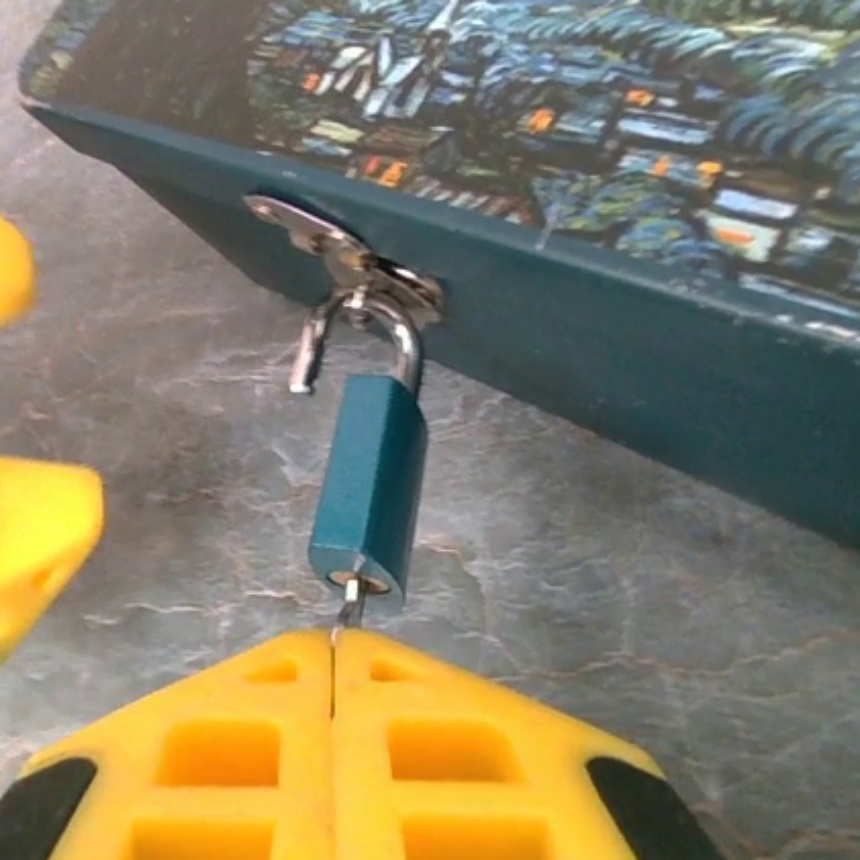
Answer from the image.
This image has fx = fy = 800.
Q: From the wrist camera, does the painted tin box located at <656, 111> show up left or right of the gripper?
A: right
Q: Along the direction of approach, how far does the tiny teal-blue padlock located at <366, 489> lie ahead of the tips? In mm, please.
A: around 18 mm
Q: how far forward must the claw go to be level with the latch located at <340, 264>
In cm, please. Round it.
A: around 4 cm
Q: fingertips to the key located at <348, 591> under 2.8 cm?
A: yep
